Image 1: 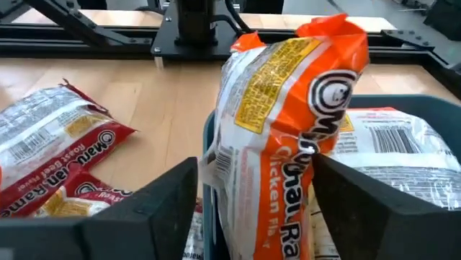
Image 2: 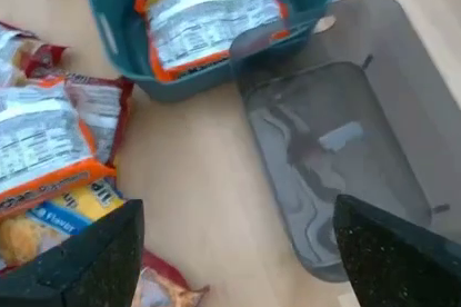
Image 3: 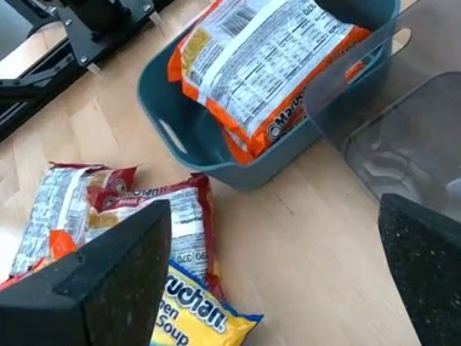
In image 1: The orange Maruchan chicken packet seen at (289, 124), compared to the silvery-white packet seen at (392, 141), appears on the left side in the image.
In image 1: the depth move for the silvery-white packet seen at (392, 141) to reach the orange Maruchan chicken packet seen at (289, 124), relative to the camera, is closer
